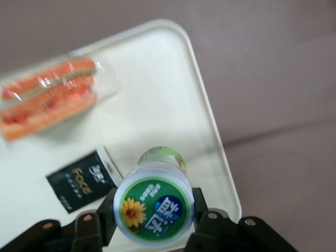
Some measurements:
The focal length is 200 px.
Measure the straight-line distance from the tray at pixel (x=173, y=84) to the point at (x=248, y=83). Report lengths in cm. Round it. 9cm.
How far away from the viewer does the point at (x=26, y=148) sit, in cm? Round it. 26cm.
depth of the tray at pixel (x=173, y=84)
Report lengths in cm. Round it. 24cm.
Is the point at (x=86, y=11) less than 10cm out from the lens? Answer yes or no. No.
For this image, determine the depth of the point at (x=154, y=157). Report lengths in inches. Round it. 7in.
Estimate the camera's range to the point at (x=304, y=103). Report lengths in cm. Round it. 24cm.
